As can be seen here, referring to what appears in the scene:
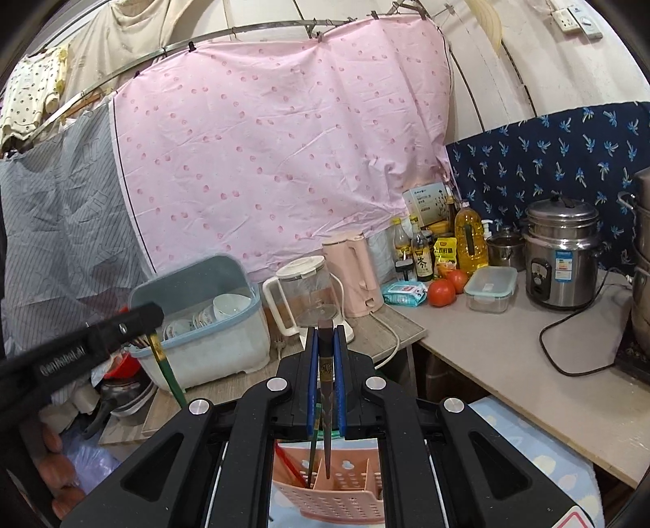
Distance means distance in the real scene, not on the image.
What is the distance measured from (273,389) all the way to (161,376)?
2.188 feet

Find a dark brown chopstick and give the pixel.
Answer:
(326, 390)

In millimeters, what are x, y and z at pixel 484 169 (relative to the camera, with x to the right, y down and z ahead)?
(641, -421, 821)

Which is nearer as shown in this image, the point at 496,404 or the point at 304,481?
the point at 304,481

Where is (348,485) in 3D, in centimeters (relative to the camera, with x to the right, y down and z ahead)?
(3.3, 32.5, 28.3)

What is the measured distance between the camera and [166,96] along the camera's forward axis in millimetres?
580

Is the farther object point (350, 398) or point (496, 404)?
point (496, 404)

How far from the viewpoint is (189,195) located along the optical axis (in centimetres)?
70.4

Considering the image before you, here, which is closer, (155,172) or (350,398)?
(350,398)

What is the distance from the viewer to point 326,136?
81.5 centimetres

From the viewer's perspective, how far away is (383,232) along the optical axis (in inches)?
38.64

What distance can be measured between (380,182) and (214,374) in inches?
34.89

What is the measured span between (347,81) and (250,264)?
2.678 ft

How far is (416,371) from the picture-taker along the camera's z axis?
800mm

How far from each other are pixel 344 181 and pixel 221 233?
462 millimetres

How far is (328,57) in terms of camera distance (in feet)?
2.477

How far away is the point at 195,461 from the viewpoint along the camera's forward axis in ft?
0.136

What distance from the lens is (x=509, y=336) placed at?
47.0 centimetres
